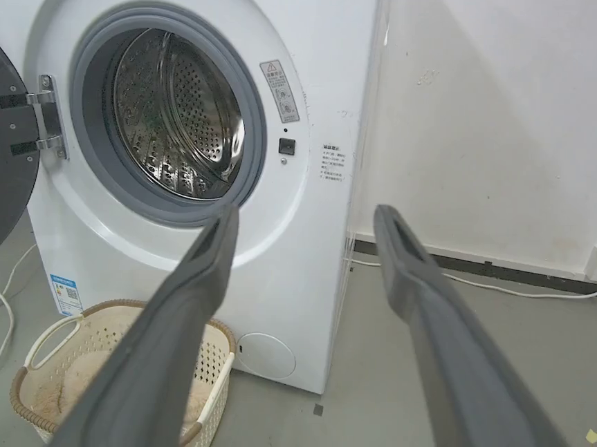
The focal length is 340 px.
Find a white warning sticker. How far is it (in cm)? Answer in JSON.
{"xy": [275, 76], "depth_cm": 43.8}
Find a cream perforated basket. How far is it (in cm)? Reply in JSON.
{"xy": [103, 323], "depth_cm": 62.3}
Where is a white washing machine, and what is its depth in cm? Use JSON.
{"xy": [232, 74], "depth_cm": 44.8}
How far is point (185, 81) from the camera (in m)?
0.77
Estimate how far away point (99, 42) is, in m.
0.49
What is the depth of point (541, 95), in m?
0.80
